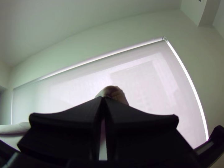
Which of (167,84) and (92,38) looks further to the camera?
(92,38)

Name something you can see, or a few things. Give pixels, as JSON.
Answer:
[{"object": "shirt", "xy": [113, 92]}]

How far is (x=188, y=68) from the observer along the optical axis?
0.67 meters

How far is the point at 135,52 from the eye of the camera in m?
0.79

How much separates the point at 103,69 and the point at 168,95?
0.51 metres

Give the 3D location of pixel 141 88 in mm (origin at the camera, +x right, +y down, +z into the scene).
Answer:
(200, 29, 702)

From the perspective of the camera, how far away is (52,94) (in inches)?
30.90

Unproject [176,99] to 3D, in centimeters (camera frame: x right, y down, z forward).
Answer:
(44.2, 11.8, 63.7)

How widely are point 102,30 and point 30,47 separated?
0.85 meters

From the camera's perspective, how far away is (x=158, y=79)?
2.300 ft

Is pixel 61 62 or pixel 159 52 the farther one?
pixel 61 62

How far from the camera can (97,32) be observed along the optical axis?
917 mm

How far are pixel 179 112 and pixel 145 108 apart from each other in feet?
0.83

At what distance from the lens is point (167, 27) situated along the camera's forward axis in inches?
31.78

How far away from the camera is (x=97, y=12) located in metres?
0.81

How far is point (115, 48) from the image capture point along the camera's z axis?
82.2 centimetres

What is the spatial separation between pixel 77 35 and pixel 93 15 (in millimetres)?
261
